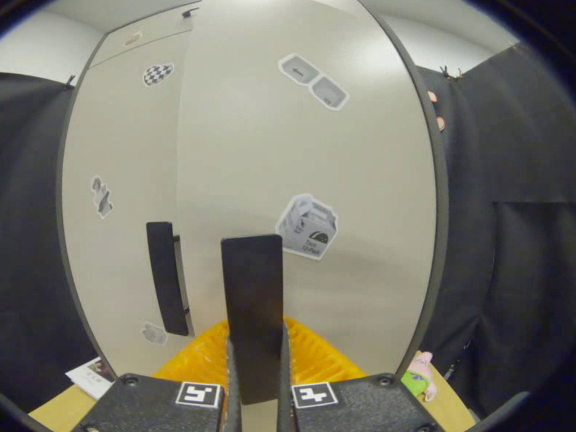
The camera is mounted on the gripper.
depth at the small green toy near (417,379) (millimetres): 425
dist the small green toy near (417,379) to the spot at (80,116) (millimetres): 988
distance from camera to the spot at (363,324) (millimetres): 237
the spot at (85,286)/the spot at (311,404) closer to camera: spot at (311,404)
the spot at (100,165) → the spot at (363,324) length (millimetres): 397
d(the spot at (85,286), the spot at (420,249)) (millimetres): 453
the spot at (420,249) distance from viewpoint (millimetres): 234
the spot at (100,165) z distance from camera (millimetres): 229
